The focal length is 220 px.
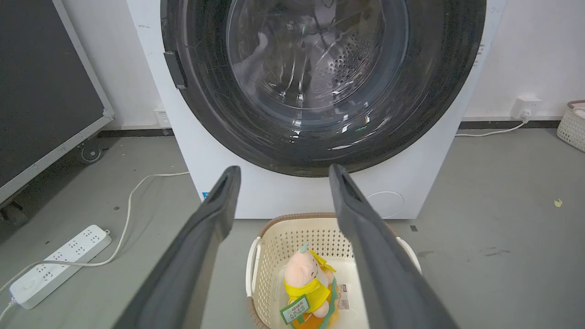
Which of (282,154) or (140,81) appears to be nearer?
(282,154)

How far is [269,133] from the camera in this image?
0.45m

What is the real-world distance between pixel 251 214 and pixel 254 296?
0.906 ft

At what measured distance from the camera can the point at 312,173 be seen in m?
0.48

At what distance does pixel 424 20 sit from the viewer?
31.2 cm

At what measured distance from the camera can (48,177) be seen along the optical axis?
3.112 feet

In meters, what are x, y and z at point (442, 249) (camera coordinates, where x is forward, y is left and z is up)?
(0.580, -0.411, -0.244)

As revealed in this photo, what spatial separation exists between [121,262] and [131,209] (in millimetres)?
211

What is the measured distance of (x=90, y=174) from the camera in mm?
947

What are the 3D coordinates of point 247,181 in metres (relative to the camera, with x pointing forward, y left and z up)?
(0.562, 0.104, -0.058)

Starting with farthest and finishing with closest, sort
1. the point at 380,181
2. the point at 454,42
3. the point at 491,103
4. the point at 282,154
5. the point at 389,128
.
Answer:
the point at 491,103 → the point at 380,181 → the point at 282,154 → the point at 389,128 → the point at 454,42

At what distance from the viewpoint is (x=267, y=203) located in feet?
2.00

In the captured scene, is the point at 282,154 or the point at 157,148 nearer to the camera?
the point at 282,154

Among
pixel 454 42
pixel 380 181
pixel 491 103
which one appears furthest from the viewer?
pixel 491 103

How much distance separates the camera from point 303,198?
589 millimetres

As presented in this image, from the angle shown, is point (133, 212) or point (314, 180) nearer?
point (314, 180)

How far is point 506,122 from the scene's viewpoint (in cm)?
98.8

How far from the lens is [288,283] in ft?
1.34

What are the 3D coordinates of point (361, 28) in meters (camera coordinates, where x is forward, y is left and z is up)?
(0.387, -0.129, 0.230)

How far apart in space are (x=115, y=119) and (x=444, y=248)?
1.48m

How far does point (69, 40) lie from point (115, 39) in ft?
0.54

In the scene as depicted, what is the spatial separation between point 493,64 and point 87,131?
5.582 feet

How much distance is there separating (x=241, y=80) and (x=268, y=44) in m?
0.08
